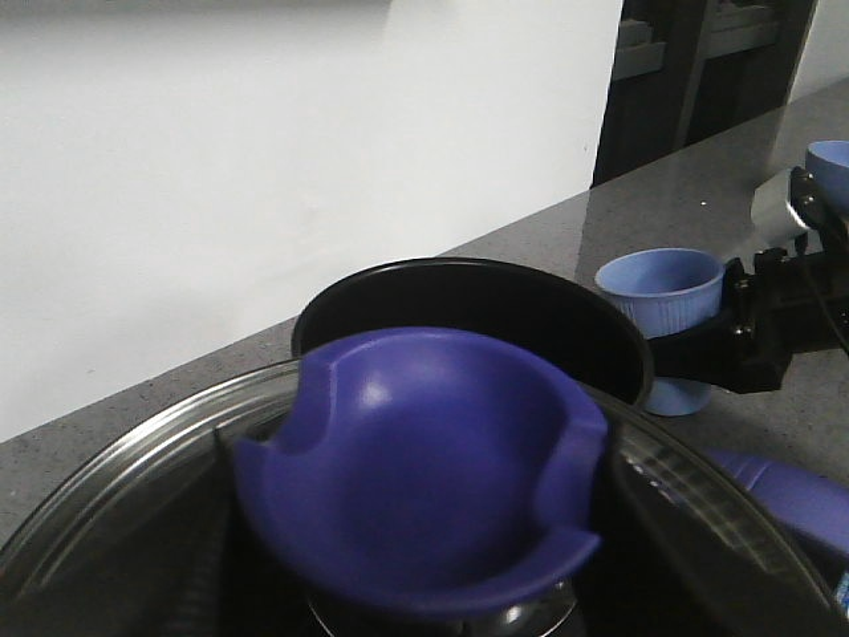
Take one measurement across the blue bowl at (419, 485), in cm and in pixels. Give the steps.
Physical span ~ 5.2 cm
Edges: (236, 459), (592, 485)
Span in the image = sqrt((592 - 236)**2 + (485 - 459)**2) = 357 px
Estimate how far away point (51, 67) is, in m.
0.373
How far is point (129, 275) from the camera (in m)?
0.454
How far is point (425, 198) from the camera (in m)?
0.638
